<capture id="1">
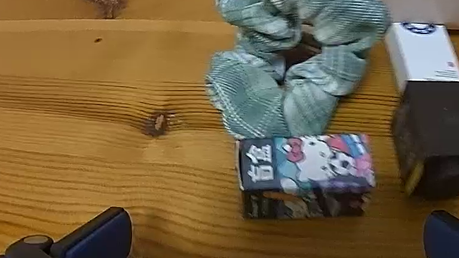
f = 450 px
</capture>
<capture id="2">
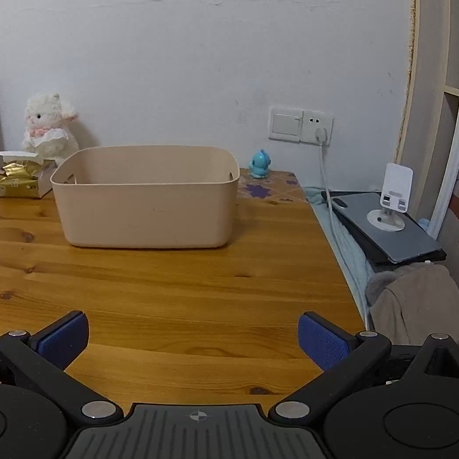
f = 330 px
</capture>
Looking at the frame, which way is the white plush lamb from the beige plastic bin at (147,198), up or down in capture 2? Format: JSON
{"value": "up"}
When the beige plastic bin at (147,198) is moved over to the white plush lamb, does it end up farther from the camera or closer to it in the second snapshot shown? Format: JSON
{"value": "farther"}
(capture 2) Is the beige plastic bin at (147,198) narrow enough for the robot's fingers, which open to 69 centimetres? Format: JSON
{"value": true}
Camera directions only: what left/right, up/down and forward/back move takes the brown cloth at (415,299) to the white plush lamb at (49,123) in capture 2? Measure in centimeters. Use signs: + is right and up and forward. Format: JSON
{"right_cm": -80.8, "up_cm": 41.0, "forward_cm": 19.4}
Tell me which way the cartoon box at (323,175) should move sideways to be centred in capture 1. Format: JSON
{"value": "left"}
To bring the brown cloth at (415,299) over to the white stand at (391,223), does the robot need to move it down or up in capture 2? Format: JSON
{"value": "up"}
